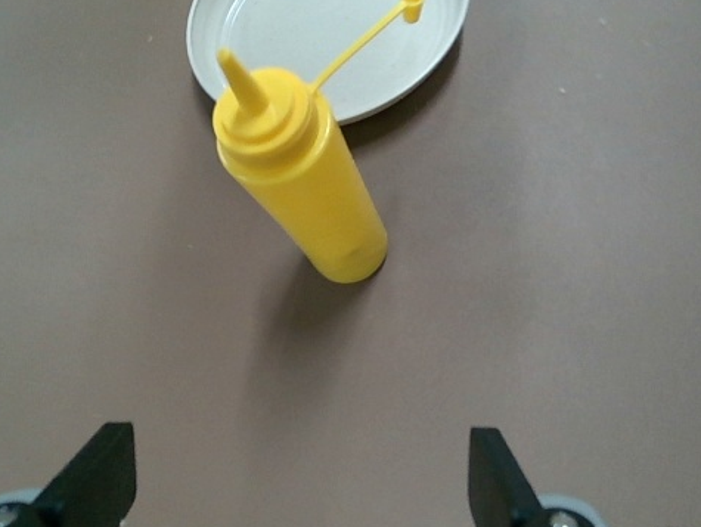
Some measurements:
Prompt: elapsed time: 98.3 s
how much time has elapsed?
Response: 98.3 s

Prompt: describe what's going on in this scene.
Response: a yellow squeeze bottle with a pointed nozzle stands on a plain grayish-brown surface, with its attached cap sticking out to the side over a pale plate. two dark gripper fingers poke in at the bottom corners.

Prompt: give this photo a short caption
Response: yellow squeeze bottle beside a pale plate

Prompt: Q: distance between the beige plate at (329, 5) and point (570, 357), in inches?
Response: approx 11.3 inches

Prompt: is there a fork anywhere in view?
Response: no, there's no fork in view.

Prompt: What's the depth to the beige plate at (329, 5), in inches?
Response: Looks like 15.8 inches.

